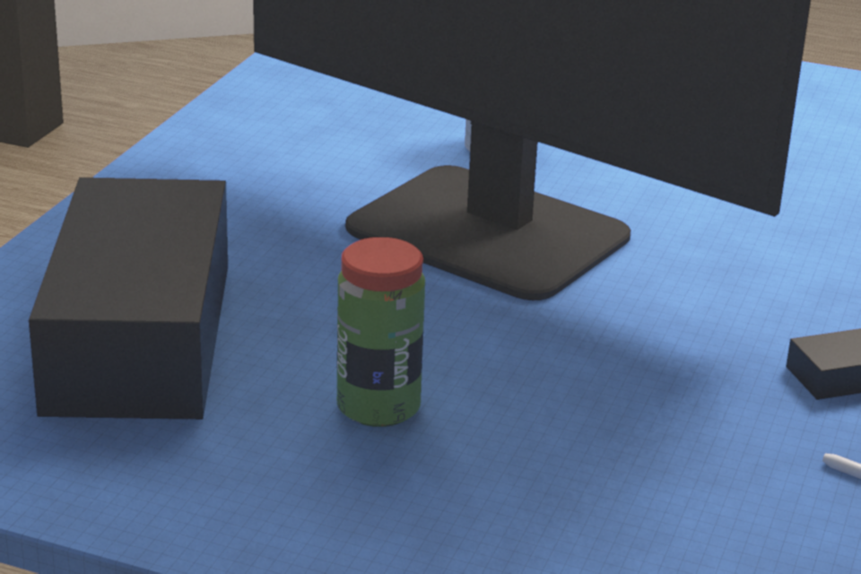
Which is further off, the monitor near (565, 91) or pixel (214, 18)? Between the monitor near (565, 91) and pixel (214, 18), the object deeper in the scene is pixel (214, 18).
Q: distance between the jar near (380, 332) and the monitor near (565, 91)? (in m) The vector from the jar near (380, 332) to the monitor near (565, 91) has a length of 0.32 meters.
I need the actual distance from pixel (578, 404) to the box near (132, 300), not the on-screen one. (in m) In the real scene, pixel (578, 404) and the box near (132, 300) are separated by 0.34 meters, point to point.
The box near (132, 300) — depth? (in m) The depth of the box near (132, 300) is 1.28 meters.
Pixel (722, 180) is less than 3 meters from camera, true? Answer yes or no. yes
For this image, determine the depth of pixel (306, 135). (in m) The camera depth at pixel (306, 135) is 1.75 meters.
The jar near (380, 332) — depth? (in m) In camera coordinates, the jar near (380, 332) has a depth of 1.25 meters.
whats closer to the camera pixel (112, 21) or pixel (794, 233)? Looking at pixel (112, 21) and pixel (794, 233), the camera sits closer to pixel (794, 233).
